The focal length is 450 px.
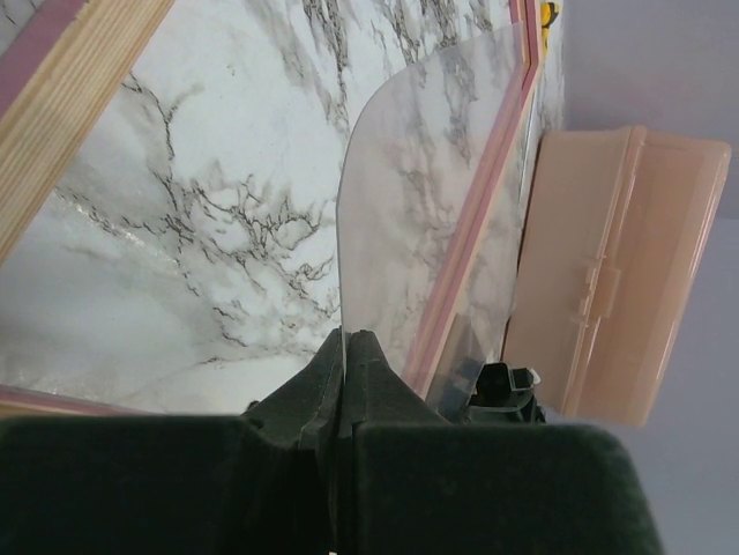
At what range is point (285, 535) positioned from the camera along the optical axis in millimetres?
53

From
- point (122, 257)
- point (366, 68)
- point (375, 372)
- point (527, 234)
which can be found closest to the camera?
point (375, 372)

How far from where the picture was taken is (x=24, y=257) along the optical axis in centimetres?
12.0

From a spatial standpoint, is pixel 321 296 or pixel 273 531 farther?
pixel 321 296

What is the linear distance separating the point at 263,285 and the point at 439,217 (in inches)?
7.80

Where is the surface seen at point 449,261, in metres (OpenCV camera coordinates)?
(0.068, -0.019, 0.401)

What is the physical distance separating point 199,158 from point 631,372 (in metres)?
0.645

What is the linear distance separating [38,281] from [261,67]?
0.357 feet

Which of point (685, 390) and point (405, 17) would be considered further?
point (685, 390)

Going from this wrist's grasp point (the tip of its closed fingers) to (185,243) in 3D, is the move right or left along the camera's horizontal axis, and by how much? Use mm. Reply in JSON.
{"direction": "left", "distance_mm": 62}

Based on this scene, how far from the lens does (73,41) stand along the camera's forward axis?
118 mm

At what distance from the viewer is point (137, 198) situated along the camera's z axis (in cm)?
14.4

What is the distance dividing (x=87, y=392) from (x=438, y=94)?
0.276m

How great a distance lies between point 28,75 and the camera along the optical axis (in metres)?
0.112

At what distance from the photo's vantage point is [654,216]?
56.1cm

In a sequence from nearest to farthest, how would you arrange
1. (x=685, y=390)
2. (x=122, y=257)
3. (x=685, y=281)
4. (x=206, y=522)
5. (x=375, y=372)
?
(x=206, y=522)
(x=375, y=372)
(x=122, y=257)
(x=685, y=281)
(x=685, y=390)

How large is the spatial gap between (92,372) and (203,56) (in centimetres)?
11.1

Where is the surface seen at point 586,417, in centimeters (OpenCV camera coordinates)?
(31.9, 20.1, 67.0)

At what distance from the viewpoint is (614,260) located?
594mm

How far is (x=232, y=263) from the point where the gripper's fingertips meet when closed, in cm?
6.8

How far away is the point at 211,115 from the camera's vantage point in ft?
0.526

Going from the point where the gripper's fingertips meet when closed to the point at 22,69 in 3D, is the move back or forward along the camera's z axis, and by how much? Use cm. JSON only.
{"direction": "back", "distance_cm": 3.8}

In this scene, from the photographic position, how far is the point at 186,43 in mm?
146

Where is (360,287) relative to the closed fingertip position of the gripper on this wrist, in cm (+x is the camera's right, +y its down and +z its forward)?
(-0.1, -1.6, 13.5)

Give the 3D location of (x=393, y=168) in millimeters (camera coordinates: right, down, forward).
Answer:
(13, -73, 287)

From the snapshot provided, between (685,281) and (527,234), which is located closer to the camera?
(685,281)

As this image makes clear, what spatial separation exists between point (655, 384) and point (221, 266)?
0.639 m
